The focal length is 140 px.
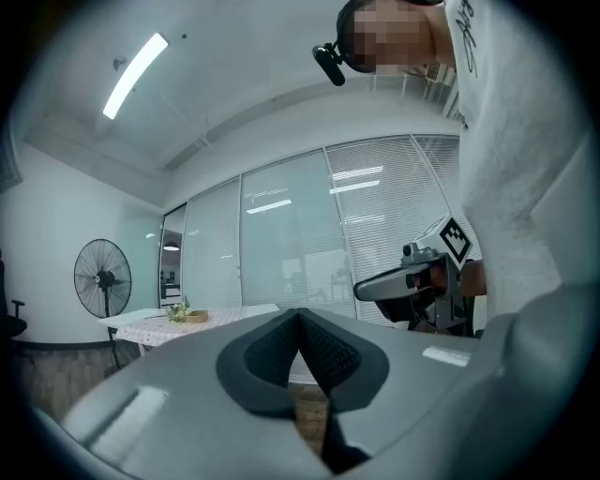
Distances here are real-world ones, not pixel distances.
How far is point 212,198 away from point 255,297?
1.538m

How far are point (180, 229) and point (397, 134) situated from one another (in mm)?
3531

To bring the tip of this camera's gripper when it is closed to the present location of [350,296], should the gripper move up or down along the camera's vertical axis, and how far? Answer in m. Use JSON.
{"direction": "down", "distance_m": 0.436}

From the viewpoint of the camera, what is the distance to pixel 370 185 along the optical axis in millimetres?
1270

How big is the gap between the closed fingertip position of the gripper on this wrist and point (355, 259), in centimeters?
116.5

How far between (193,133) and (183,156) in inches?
32.94

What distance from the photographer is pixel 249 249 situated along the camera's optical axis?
1.447 meters

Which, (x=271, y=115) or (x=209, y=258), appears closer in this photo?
(x=209, y=258)

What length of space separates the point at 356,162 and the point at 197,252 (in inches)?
90.09

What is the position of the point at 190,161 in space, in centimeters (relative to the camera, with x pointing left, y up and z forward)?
(227.0, 161.1, 227.4)

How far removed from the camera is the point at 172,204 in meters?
2.112

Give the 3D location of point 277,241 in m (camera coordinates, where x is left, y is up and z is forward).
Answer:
(0.221, -0.022, 1.382)

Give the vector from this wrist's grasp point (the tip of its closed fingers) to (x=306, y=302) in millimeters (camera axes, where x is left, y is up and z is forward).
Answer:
(-43, -510, 1082)

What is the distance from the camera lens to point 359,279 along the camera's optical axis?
112.2cm

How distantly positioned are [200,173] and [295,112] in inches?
74.39

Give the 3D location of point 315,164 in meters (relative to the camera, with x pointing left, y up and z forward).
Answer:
(-0.170, 0.838, 1.469)

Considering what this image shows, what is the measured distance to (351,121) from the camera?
1.484 m

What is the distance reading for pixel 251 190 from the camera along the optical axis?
5.308 ft

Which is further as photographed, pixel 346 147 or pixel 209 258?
pixel 209 258

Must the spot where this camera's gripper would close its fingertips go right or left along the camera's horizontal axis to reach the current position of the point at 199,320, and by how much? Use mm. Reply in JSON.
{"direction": "left", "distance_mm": 617}

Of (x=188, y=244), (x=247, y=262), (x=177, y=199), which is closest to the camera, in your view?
(x=247, y=262)

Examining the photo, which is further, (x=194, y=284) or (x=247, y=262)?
(x=194, y=284)

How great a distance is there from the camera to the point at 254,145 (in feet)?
5.893

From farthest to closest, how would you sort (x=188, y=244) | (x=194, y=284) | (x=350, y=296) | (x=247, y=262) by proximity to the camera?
(x=188, y=244)
(x=194, y=284)
(x=247, y=262)
(x=350, y=296)

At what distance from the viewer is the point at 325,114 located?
161.1 centimetres

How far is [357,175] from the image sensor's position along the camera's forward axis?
132.5cm

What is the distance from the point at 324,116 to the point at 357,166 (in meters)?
1.022
